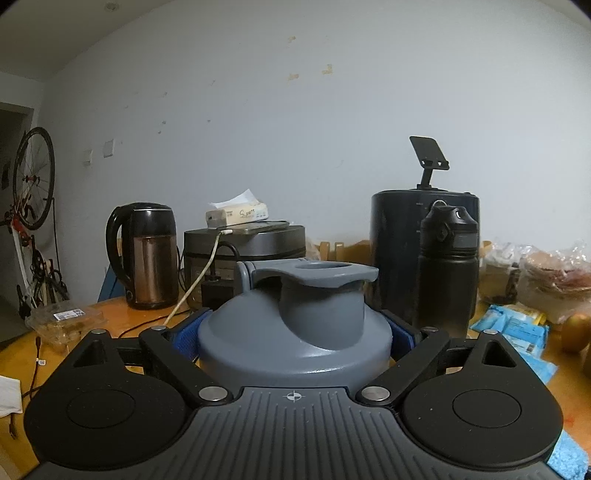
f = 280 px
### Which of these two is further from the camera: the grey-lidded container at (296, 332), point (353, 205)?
point (353, 205)

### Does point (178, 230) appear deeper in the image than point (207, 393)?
yes

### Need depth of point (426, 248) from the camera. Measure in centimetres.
28.7

